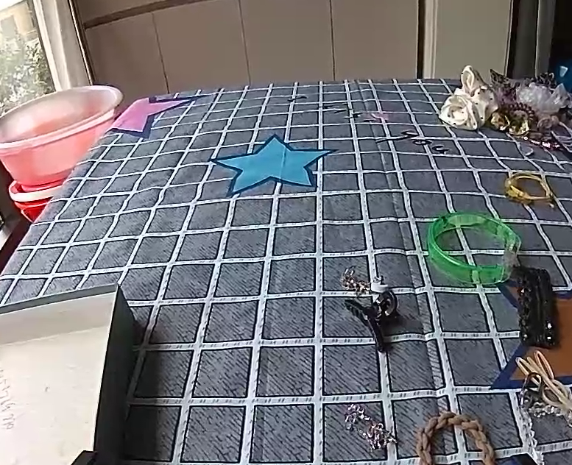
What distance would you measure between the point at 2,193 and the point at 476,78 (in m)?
1.292

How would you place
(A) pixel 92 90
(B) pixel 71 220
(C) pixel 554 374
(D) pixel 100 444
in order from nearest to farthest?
1. (D) pixel 100 444
2. (C) pixel 554 374
3. (B) pixel 71 220
4. (A) pixel 92 90

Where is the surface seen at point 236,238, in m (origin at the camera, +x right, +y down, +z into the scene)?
(-0.041, 0.004, 0.382)

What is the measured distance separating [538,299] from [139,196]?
1.259 ft

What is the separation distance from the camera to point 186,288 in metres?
0.337

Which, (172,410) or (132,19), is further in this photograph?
(132,19)

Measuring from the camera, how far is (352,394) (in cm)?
24.7

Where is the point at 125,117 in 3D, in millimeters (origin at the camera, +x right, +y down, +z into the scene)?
(-251, -191, 678)

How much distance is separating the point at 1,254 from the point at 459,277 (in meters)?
1.253

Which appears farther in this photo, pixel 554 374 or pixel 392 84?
pixel 392 84

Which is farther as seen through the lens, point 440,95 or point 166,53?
point 166,53

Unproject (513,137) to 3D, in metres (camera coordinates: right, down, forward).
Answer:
(0.280, -0.130, 0.514)

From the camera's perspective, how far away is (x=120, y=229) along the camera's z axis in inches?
16.29

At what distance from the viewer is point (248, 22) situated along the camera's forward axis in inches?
55.52

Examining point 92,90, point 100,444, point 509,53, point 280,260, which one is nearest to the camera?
point 100,444

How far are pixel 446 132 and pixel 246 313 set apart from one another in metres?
0.359

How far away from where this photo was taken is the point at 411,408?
0.234 metres

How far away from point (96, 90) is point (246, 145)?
0.915 metres

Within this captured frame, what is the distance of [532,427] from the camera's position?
0.213m

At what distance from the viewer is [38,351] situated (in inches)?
11.43

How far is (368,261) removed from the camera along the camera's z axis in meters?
0.340

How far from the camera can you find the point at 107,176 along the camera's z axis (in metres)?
0.515

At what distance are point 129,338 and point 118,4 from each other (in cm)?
143.5
